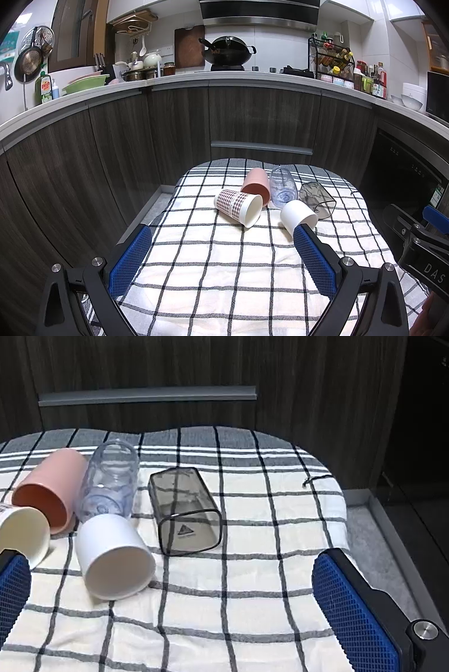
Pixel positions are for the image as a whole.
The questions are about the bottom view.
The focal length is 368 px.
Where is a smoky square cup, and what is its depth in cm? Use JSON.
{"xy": [184, 513], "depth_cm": 37.5}
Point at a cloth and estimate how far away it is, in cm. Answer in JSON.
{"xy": [196, 667], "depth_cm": 26.3}
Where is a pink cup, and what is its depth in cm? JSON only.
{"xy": [49, 488], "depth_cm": 38.2}
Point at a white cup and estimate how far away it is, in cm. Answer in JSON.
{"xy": [114, 557], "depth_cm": 30.6}
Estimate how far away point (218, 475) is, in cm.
50.4
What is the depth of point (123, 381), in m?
0.925
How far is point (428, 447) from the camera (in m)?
0.718
